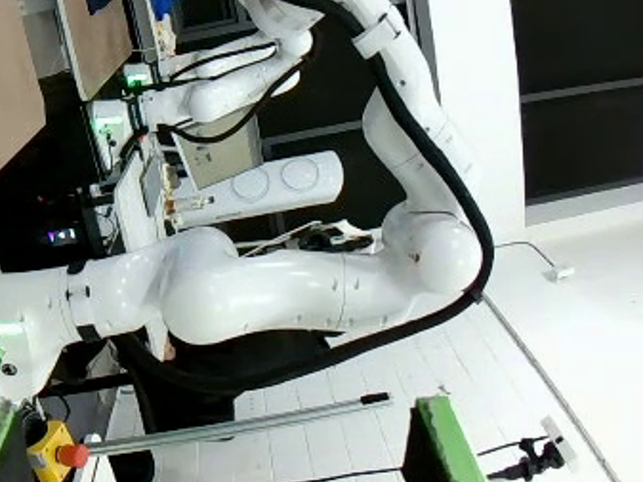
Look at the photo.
Please tell me the depth of point <580, 281> as seen from the camera. In metres, please. No need to be exact. Answer: Around 4.5 m.
What's the 3D distance point <588, 98> to point <432, 370> (metres)? No need to be exact. Answer: Looks like 2.7 m.
Which is the far one, point <432, 370> or point <561, 58>? Answer: It would be point <561, 58>.
